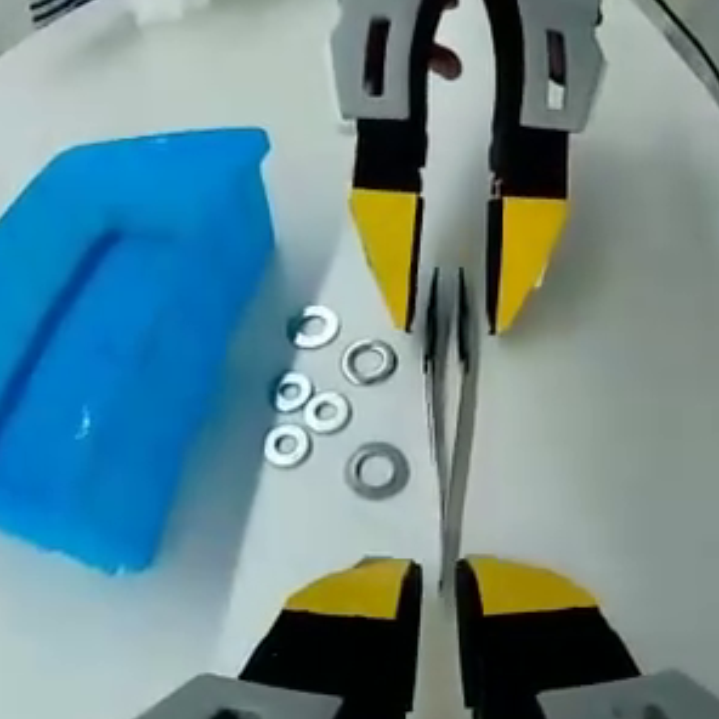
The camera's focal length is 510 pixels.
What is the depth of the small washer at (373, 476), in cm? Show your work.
True span: about 1.9 cm
Edge pixels: (357, 493), (400, 450)
Span in pixels = sqrt((400 - 357)^2 + (493 - 450)^2) = 61 px
Depth = focal length * true span / span in pixels = 510 * 1.9 / 61 = 15.9 cm
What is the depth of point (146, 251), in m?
0.216
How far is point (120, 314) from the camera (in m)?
0.190
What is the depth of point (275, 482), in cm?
14.8
